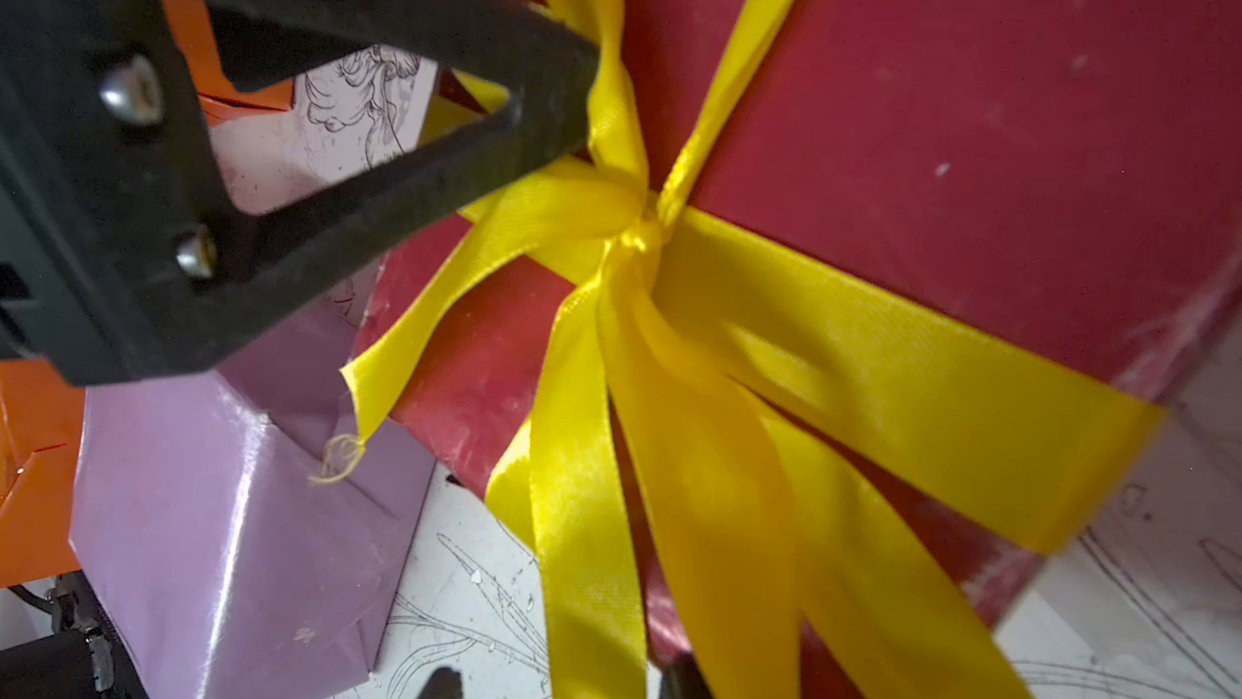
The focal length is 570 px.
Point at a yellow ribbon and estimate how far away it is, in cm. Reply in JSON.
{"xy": [709, 333], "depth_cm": 8.9}
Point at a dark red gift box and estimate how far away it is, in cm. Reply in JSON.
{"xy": [1057, 111], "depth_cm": 6.5}
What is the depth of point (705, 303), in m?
0.089
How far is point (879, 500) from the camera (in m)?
0.074
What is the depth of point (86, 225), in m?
0.067
